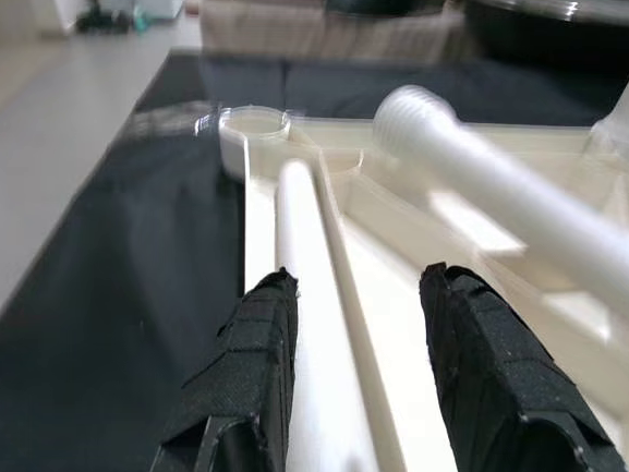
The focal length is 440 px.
Operator: Not the pixel distance, the real one: how far is point (73,438) from the loose white leg at (298,256) (centimeters)? No need to be exact. Digits only.
Robot: 12
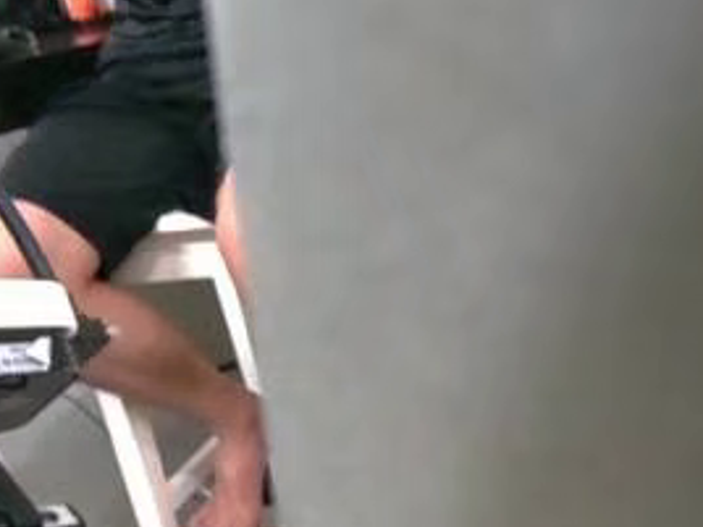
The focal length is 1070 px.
Operator: Not the pixel distance, the real one: how far is point (630,415) from point (421,326) (centimeters)? No need to be exact. Digits only.
Robot: 1
